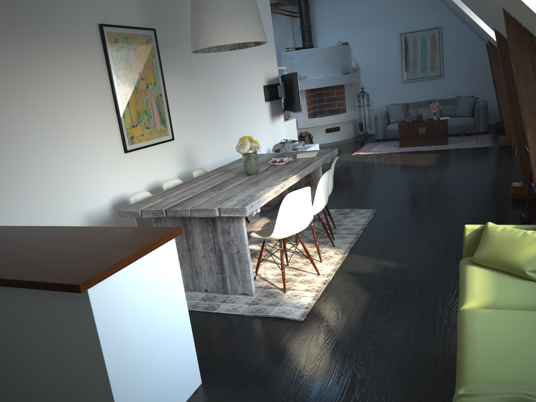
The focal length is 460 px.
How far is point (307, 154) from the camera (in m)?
5.042
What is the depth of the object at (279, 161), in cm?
477.9
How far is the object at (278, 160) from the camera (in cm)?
499.5
